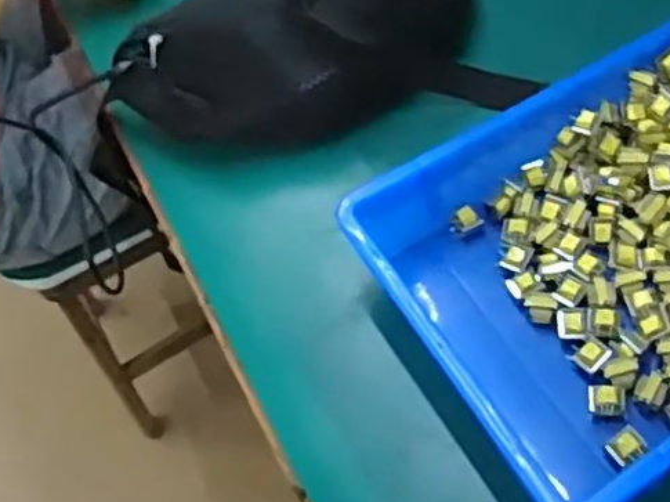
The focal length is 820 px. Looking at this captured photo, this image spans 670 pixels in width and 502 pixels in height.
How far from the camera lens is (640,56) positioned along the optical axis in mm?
527

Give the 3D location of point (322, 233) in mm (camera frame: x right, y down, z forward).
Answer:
(-6, -13, 579)

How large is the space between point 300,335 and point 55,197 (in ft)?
1.71

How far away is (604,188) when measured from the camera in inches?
20.33

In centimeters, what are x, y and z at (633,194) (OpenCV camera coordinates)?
(19.6, -3.8, 51.3)

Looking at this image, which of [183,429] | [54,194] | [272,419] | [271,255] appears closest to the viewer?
[272,419]

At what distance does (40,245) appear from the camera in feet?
3.26

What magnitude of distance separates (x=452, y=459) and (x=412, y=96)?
0.932 feet

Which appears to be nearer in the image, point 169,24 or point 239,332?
point 239,332

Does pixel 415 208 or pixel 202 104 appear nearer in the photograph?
pixel 415 208

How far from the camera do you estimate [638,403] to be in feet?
1.45

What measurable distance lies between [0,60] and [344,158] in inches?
21.88

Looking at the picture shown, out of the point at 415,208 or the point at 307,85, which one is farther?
the point at 307,85

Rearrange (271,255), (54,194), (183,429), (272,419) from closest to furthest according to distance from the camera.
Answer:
(272,419) → (271,255) → (54,194) → (183,429)

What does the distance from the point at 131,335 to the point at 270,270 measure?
38.33 inches

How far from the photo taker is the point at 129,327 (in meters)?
1.50

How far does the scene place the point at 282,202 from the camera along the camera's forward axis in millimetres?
602

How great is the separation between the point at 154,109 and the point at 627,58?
0.34 metres

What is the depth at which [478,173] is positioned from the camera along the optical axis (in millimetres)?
542

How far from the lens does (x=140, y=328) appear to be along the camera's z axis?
1.50 meters

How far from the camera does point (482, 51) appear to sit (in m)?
0.93

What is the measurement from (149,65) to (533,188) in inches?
11.24

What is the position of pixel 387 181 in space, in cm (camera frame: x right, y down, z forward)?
(3.4, -4.3, 51.0)
